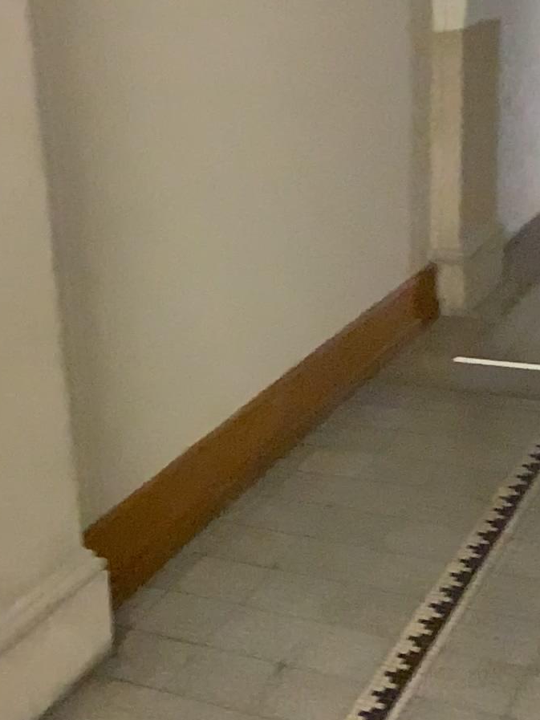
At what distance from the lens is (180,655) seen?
296 cm

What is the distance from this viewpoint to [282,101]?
3.91 metres

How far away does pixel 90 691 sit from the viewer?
282cm

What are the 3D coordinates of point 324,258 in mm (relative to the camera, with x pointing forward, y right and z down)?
(4333, 182, -343)

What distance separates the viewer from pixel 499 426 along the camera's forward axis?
419 centimetres

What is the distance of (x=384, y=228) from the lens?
482 centimetres

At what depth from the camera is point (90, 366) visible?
308 centimetres

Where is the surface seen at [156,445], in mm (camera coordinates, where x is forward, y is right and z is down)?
(3404, -305, 227)

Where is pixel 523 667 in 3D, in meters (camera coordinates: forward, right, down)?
(2.86, 0.55, 0.67)

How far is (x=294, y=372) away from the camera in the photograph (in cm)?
416

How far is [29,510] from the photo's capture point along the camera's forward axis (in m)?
2.67

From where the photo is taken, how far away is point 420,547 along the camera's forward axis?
342 cm
